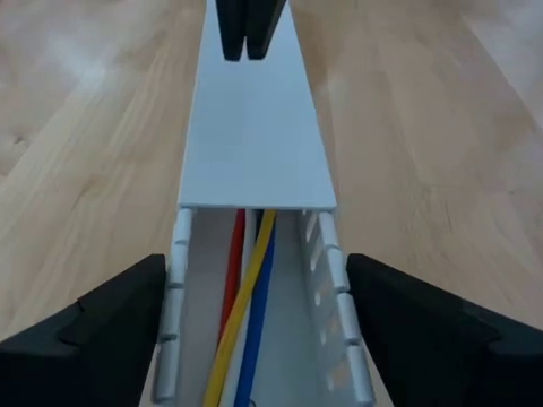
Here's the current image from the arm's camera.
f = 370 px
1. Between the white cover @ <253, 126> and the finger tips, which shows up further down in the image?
the finger tips
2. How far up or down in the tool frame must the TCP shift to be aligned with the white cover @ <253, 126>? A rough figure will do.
up by 4 centimetres
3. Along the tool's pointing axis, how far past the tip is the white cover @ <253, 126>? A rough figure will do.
5 centimetres
